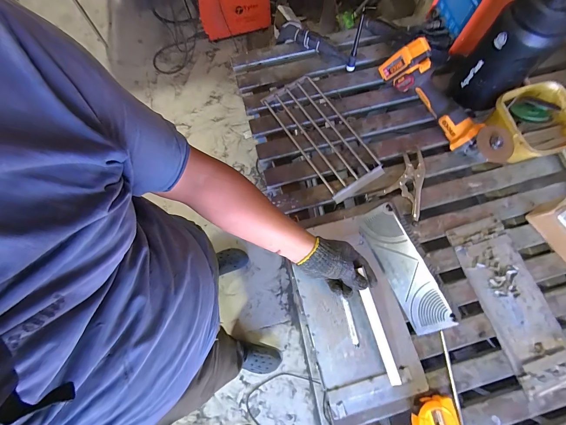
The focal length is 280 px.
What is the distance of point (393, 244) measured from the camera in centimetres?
60.9

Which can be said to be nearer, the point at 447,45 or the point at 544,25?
the point at 544,25

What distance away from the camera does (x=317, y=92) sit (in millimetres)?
755

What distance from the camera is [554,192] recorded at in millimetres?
676

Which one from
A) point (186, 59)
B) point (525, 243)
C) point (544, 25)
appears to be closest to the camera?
point (544, 25)

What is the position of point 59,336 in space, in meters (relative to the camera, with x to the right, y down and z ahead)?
(-0.203, 0.113, 0.253)

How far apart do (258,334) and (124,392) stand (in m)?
1.16

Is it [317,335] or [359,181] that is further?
[359,181]

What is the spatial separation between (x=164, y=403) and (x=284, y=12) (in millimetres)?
1887

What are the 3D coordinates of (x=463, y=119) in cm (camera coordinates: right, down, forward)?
(43.7, -22.3, 67.1)

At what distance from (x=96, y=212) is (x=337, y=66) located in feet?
2.49

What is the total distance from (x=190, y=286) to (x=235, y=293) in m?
1.11

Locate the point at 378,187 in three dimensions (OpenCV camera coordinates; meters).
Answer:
(0.236, -0.063, 0.683)

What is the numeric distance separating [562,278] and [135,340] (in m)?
0.87

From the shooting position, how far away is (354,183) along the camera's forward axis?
67.0cm

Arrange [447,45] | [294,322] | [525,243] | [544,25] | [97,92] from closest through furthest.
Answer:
[97,92], [544,25], [525,243], [447,45], [294,322]

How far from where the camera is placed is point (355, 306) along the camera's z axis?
0.61 m

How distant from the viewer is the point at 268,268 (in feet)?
4.81

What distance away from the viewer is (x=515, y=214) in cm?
66.3

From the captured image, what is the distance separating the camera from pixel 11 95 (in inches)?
8.04

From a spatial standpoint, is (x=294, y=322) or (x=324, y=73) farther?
(x=294, y=322)

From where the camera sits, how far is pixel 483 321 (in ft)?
1.96

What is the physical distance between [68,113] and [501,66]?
2.554 ft
